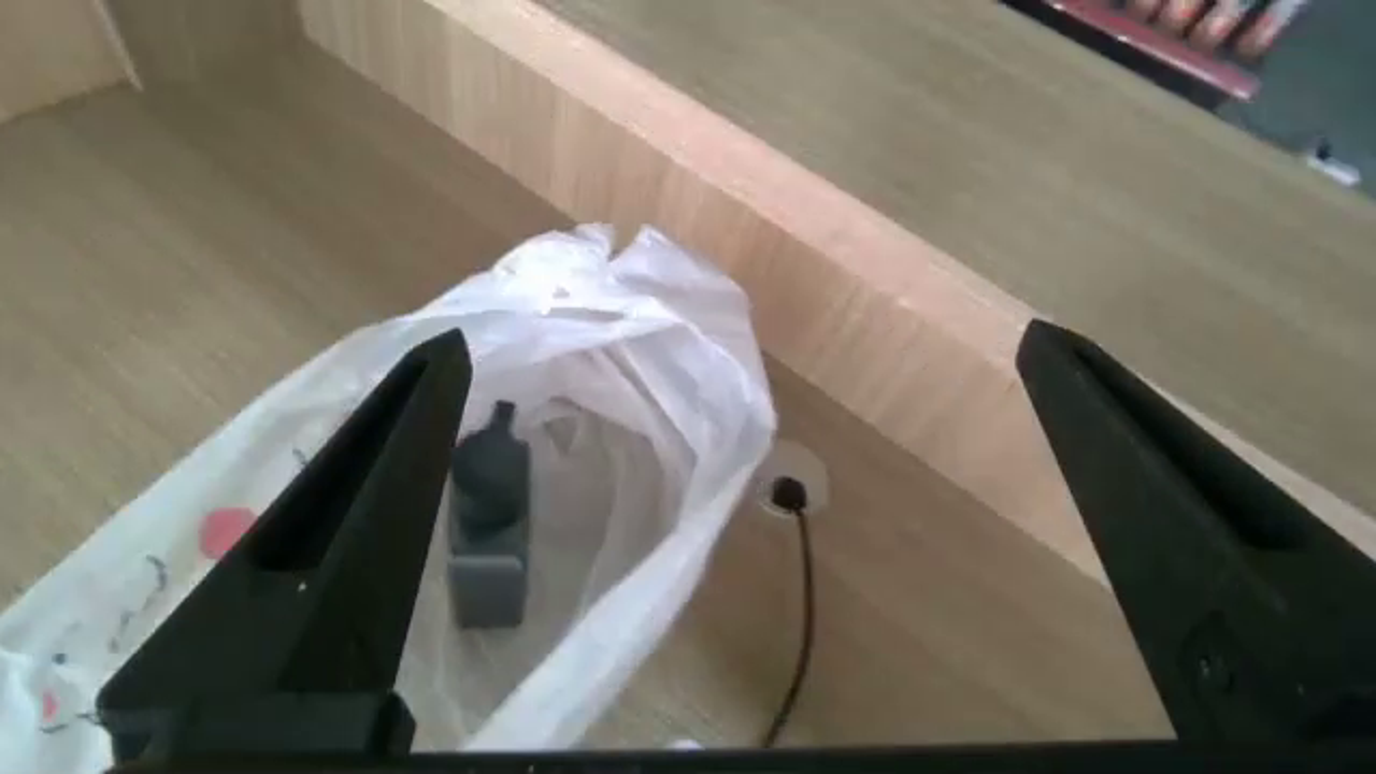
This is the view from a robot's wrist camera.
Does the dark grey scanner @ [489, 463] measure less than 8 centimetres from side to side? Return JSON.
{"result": true}
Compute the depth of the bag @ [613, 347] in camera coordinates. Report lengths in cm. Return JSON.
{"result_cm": 37.2}
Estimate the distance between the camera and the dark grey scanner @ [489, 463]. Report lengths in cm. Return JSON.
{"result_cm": 29.4}
